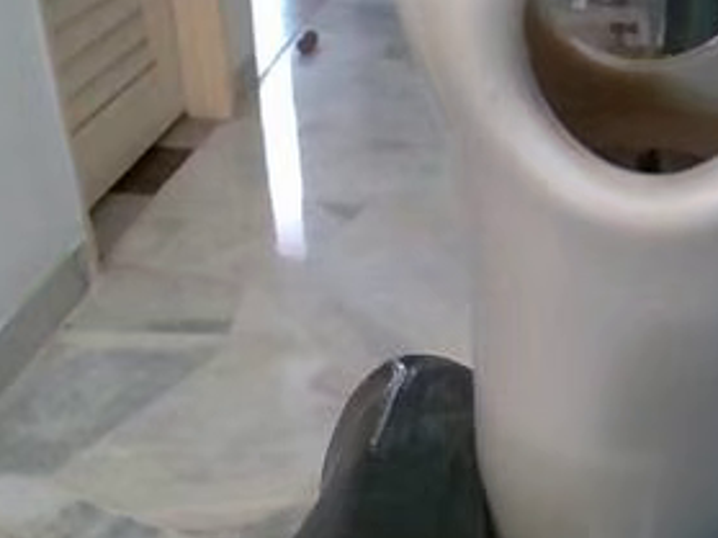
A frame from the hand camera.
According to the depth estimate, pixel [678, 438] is 0.065m from the camera.
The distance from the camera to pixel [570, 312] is 0.062m.
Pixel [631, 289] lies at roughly 0.060m from the camera.
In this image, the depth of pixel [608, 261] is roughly 0.059m.
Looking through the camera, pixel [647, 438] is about 0.065m away.
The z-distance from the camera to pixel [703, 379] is 0.063m.
